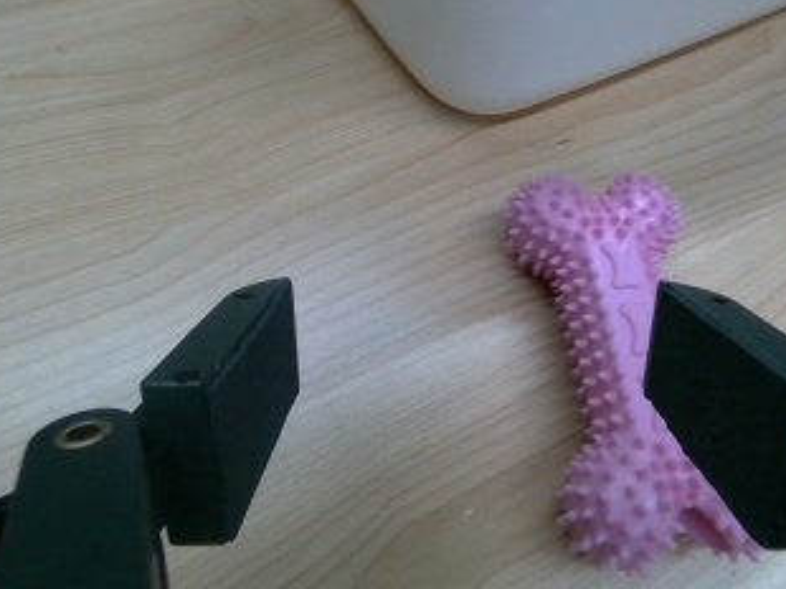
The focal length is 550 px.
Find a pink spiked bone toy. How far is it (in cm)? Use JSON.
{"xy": [640, 498], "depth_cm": 13.2}
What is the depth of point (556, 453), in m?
0.163
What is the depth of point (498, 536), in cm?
15.2
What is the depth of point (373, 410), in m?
0.165
